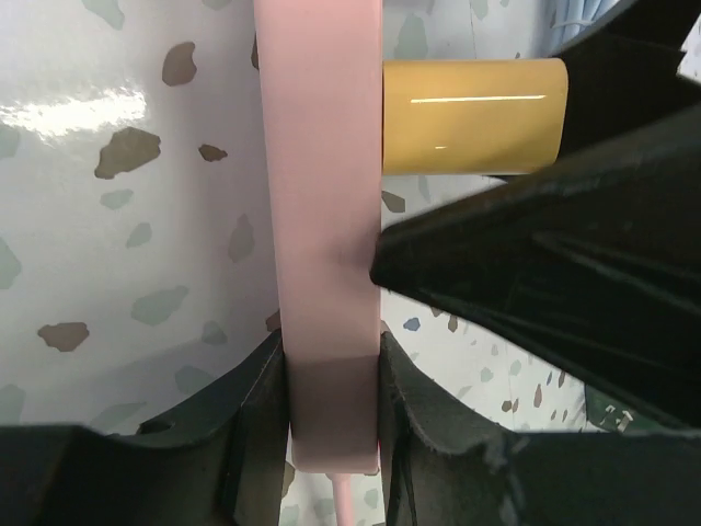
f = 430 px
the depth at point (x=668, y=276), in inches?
Point (x=668, y=276) has a depth from the camera of 3.0 in.
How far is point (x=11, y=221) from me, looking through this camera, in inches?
Measured from the camera, point (x=11, y=221) is 4.0 in away.
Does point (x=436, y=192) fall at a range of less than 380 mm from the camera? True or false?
True
